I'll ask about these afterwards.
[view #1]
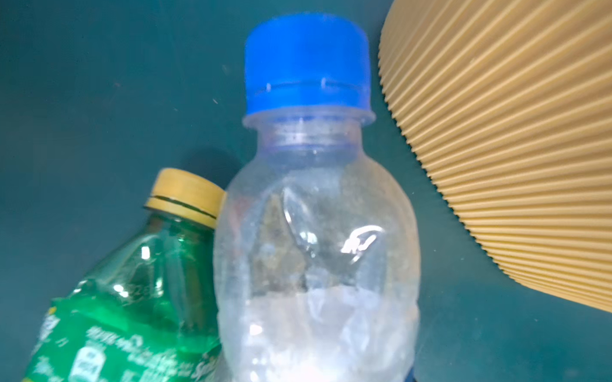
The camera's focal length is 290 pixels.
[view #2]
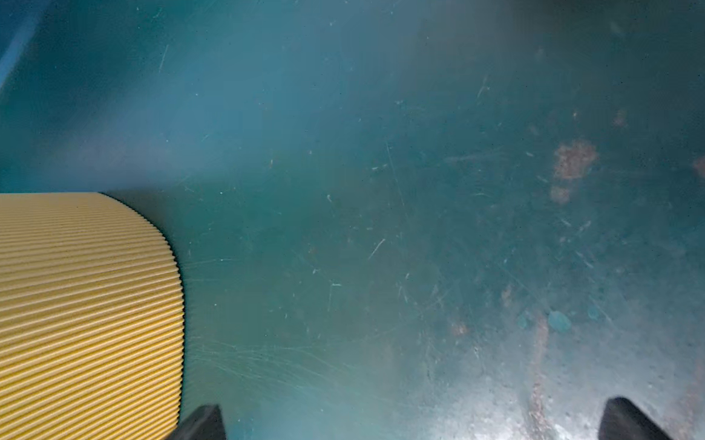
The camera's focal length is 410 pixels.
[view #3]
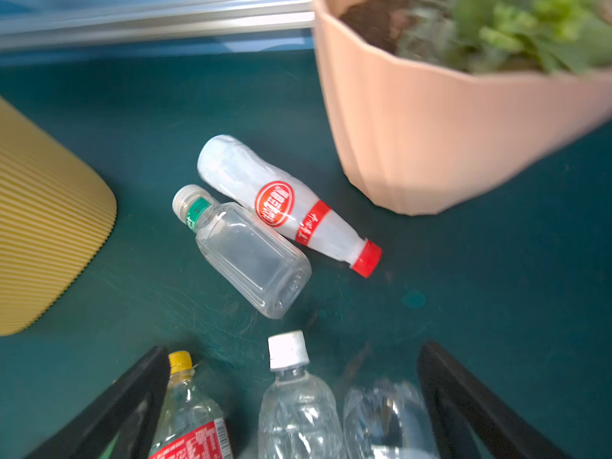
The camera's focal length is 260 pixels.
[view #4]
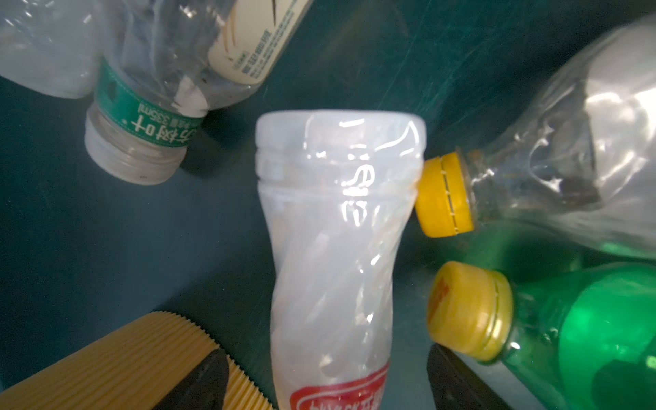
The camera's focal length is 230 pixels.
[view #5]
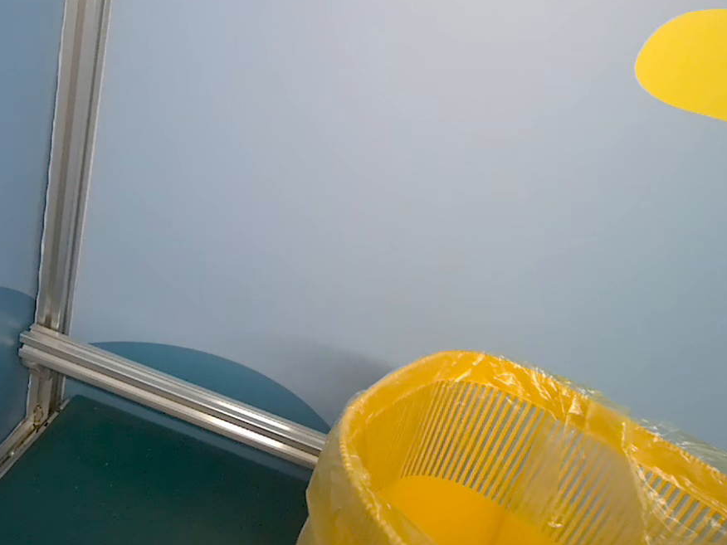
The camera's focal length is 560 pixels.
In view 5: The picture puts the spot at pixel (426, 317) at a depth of 60.7 centimeters.
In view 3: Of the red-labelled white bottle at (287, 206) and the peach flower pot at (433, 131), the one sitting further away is the red-labelled white bottle.
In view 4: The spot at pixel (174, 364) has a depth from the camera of 14.7 centimeters.
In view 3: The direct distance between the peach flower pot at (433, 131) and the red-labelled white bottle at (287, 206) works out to 13.5 centimeters.
